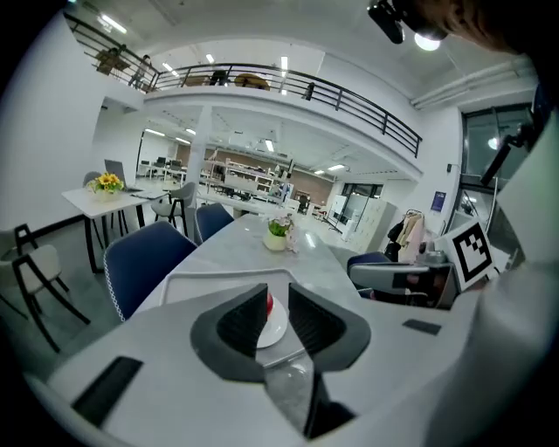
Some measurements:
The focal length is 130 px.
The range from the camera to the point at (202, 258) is 0.4 m.
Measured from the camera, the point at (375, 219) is 3.3 m away.
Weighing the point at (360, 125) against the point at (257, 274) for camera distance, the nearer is the point at (257, 274).
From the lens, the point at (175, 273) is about 0.3 m away.
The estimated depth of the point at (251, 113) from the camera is 2.2 m.
